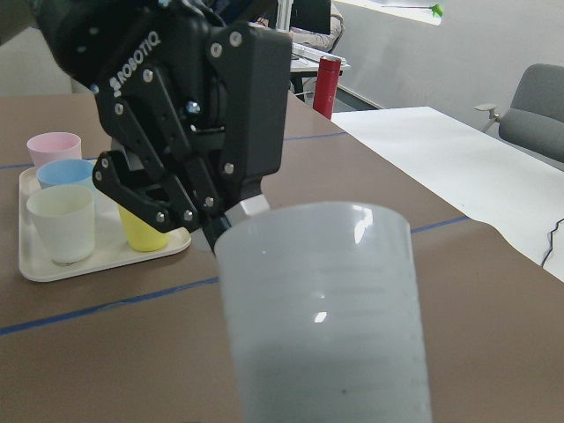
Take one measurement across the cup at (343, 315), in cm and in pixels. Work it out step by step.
True size ≈ 7.3 cm
Edges: (228, 331), (419, 306)
Size in the image = sqrt((419 - 228)^2 + (331 - 306)^2) = 193 px
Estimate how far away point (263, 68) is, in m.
0.161
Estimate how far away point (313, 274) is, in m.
0.138
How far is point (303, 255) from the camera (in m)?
0.139
